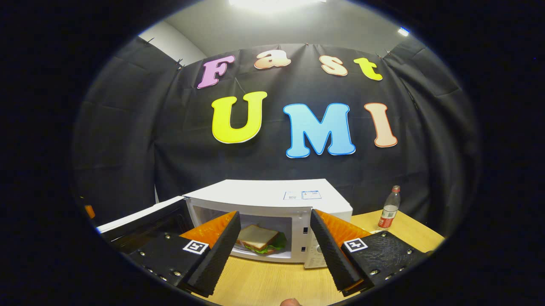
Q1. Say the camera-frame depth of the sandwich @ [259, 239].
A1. 34cm.

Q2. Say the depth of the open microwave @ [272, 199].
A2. 31cm.

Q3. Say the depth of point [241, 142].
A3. 67cm.

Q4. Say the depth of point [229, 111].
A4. 69cm.

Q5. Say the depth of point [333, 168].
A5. 61cm.

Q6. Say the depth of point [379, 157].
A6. 56cm.

